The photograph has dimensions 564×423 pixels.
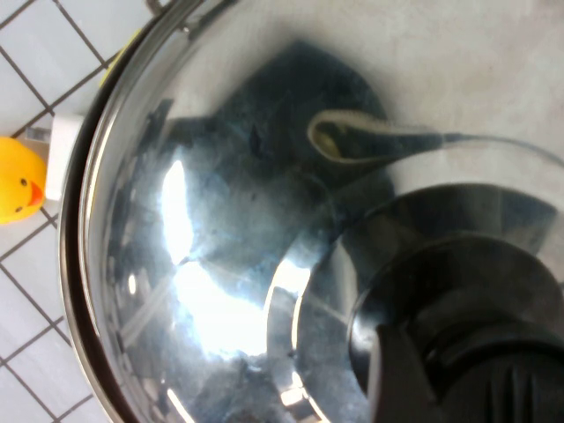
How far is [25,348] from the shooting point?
1.492 ft

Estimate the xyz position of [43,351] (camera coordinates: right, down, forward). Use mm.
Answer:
(-200, 108, 456)

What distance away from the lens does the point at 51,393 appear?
46.3 cm

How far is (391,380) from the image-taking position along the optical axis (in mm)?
93

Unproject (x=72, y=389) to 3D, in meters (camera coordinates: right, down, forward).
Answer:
(-0.179, 0.143, 0.464)

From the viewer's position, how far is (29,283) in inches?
17.45

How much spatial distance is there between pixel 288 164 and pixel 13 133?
329mm

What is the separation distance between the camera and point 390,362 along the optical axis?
9.8 centimetres

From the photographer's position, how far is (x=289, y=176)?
0.144 m

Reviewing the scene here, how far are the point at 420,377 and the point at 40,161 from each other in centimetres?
37.8

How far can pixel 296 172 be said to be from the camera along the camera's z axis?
0.144m

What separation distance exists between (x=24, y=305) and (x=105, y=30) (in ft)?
0.761

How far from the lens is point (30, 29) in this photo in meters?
0.382

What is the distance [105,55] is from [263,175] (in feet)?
0.962

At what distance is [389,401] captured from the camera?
0.087m

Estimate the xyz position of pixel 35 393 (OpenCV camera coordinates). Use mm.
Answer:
(-210, 146, 463)
